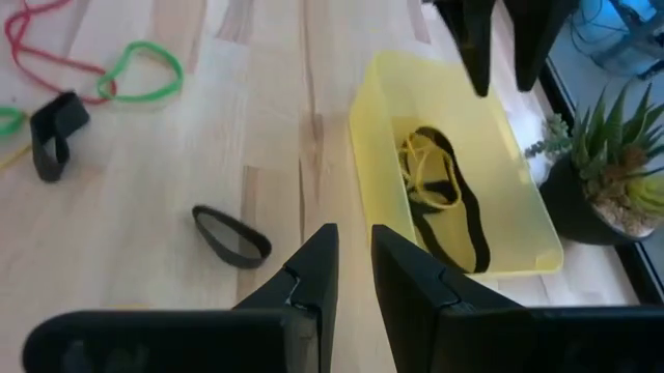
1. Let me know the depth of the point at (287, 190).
about 26.0 cm
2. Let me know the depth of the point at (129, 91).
about 25.0 cm
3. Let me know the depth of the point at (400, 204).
about 21.5 cm
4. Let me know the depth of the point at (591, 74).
about 256.2 cm
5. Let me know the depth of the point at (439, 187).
about 30.2 cm
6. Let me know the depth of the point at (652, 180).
about 29.6 cm
